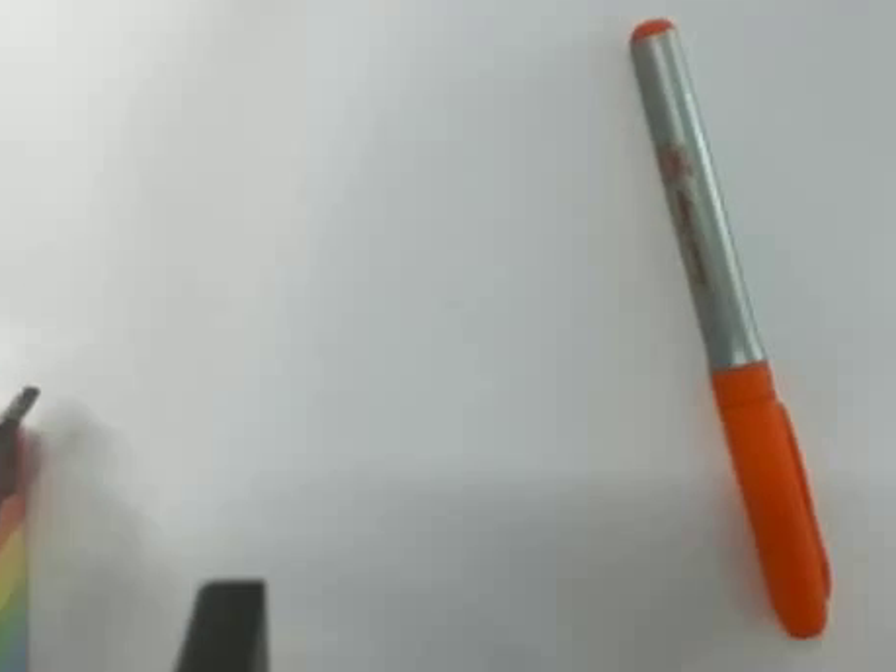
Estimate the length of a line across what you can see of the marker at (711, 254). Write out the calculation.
True size ~ 14.1 cm
Endpoints: (648, 20), (814, 635)
Apparent size = sqrt((814 - 648)**2 + (635 - 20)**2) = 637 px
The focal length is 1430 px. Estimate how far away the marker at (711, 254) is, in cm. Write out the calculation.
Distance = focal length * true size / apparent size = 1430 * 14.1 / 637 = 31.7 cm
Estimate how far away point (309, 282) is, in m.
0.31
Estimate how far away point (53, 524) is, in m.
0.31
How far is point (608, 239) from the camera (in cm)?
31.6
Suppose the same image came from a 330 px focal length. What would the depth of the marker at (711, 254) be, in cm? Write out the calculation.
Distance = focal length * true size / apparent size = 330 * 14.1 / 637 = 7.3 cm
